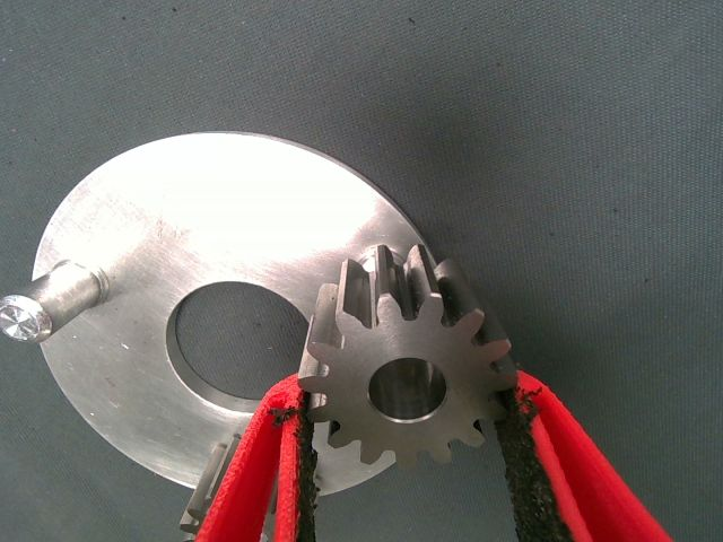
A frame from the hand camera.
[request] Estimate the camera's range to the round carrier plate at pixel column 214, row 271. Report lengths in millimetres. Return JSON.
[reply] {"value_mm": 129}
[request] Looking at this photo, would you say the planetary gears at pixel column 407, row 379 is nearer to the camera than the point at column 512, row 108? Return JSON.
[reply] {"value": true}
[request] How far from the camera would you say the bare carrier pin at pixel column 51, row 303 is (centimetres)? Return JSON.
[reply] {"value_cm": 11.3}
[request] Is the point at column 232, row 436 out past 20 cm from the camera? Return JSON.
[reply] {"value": false}
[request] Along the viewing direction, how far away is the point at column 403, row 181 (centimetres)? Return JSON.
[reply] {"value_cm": 12.5}
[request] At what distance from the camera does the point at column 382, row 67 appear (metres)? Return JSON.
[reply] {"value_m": 0.114}
